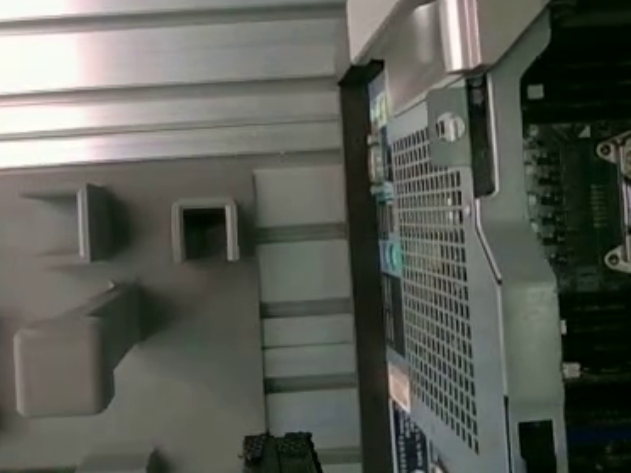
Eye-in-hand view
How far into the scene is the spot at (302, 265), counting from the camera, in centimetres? Approximately 36.2 centimetres
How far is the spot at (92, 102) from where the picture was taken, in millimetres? Approximately 346 millimetres
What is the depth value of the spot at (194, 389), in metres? Approximately 0.351 metres
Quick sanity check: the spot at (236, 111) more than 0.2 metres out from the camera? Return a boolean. True
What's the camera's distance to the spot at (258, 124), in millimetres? Approximately 357 millimetres
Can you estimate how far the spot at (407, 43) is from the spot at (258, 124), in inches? Approximately 4.2 inches
